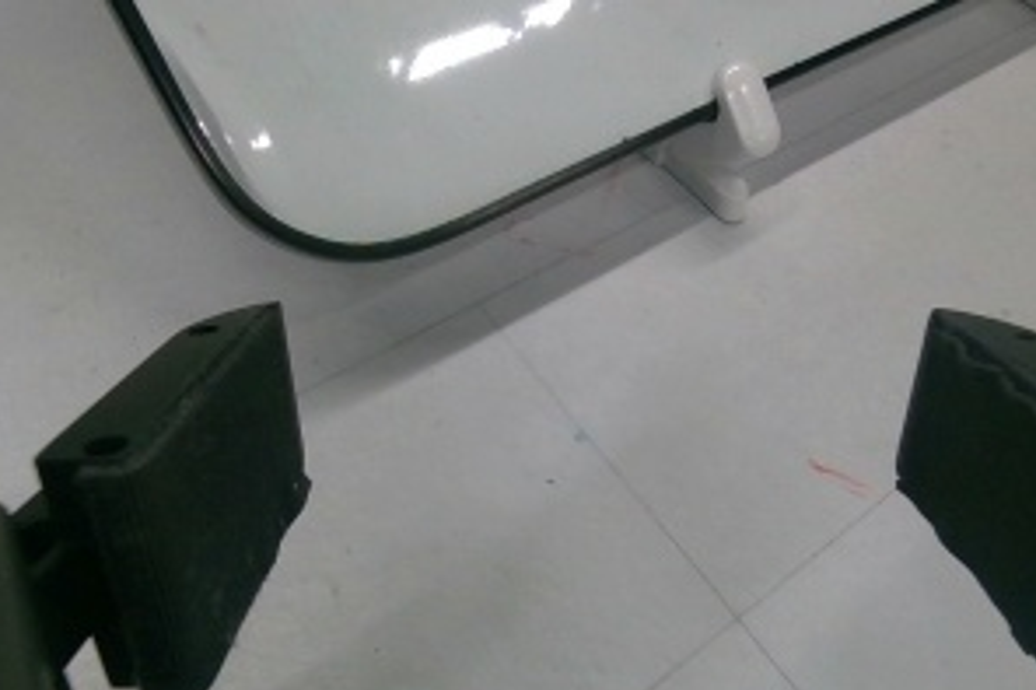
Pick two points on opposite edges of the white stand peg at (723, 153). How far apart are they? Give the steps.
True size: about 3.1 cm
Edges: (692, 192), (768, 100)
Size in the image = sqrt((768 - 692)^2 + (192 - 100)^2) = 119 px
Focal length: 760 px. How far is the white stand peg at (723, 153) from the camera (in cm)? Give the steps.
Depth = focal length * true size / size in the image = 760 * 3.1 / 119 = 19.8 cm
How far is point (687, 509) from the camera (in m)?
0.158
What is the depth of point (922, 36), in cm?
25.2
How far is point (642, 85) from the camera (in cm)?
16.8
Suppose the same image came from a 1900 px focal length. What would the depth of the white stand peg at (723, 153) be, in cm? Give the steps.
Depth = focal length * true size / size in the image = 1900 * 3.1 / 119 = 49.5 cm
